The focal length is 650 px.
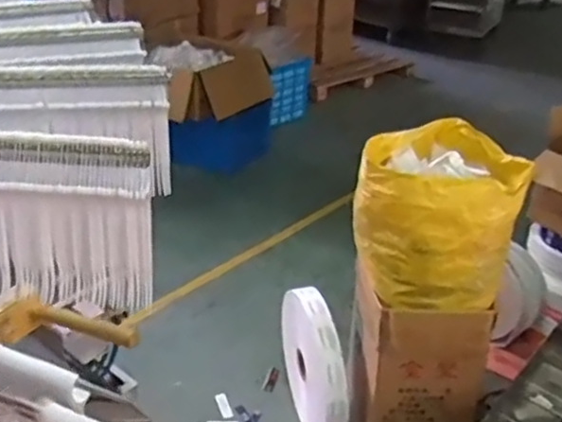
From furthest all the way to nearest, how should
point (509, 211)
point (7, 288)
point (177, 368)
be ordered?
point (177, 368), point (509, 211), point (7, 288)

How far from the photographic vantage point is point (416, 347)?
1.462 metres

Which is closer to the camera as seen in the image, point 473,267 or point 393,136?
point 473,267

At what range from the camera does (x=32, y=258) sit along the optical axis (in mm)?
274

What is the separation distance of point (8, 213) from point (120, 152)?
5.7 cm

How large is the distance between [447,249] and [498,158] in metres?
0.338

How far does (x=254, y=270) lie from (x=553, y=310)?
1037 mm

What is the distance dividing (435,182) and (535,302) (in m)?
0.979

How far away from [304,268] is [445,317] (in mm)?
1061

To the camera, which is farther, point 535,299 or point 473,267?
point 535,299

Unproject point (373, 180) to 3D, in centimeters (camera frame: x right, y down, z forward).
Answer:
(19.6, -6.6, 136.5)

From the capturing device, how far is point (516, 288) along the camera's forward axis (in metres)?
2.043

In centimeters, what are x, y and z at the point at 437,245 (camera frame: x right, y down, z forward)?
(33.0, 7.2, 136.0)

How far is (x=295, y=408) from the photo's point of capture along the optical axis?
184.7cm

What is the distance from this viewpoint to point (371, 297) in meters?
1.508

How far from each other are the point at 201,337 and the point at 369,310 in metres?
0.785

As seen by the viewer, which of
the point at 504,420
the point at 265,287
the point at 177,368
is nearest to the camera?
the point at 504,420

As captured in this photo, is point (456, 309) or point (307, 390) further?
point (307, 390)

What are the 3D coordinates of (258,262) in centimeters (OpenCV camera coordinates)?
(-8.4, 19.5, 249.0)

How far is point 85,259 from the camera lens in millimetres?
273

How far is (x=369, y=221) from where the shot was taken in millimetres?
1431

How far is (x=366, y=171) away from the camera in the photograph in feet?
4.501

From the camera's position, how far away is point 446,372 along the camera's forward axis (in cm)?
148.6
